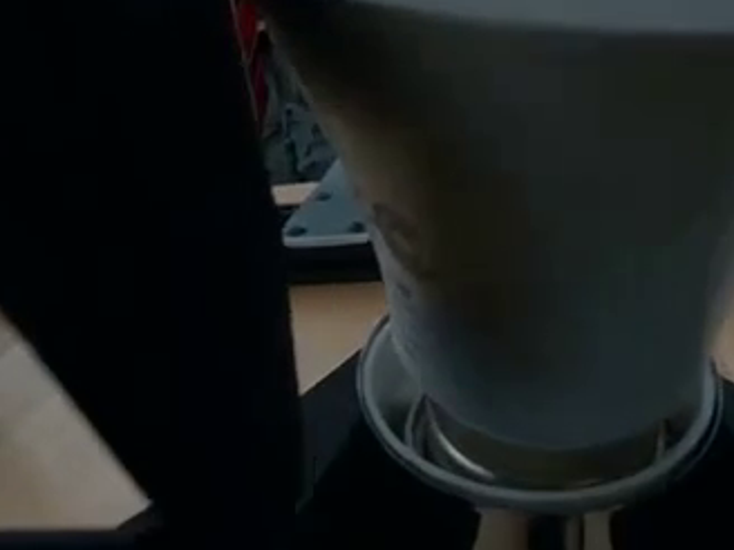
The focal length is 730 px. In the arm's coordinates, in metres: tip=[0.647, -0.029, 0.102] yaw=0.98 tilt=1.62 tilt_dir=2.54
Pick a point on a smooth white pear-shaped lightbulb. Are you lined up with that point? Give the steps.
Smooth white pear-shaped lightbulb: at (638, 188)
Going straight down, the gripper lands: below the image
Gap right in the image ≈ 0.004 m
Gap up in the image ≈ -0.051 m (measured parallel to the ground, though from here the point appears above the landing spot)
Image right, in the arm's axes = (cos(yaw), sin(yaw)) = (cos(0.98), sin(0.98)) = (0.557, 0.830)
Image up, in the arm's axes = (-sin(yaw), cos(yaw)) = (-0.830, 0.557)
Move = gap right × image right + gap up × image up = 0.004 × (0.557, 0.830) + (-0.051) × (-0.830, 0.557) = (0.045, -0.025) m
Goal = tip + move = (0.647, -0.029) + (0.045, -0.025) = (0.692, -0.054) m
Distance to move = √(0.045² + (-0.025)²) = 0.051 m
Lined up (within 0.02 m)? 0.051 ≥ 0.02, so no
